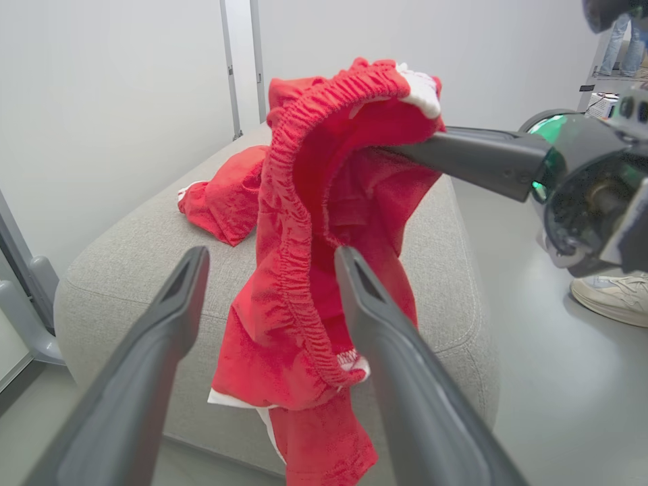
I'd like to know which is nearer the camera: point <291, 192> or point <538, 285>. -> Point <291, 192>.
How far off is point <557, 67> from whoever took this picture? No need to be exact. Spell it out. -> One hundred nine centimetres.
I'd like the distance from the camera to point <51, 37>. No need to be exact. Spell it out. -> Fifty-five centimetres.
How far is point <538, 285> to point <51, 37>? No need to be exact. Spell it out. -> One hundred twenty-two centimetres.
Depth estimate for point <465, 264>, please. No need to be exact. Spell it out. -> Forty-one centimetres.
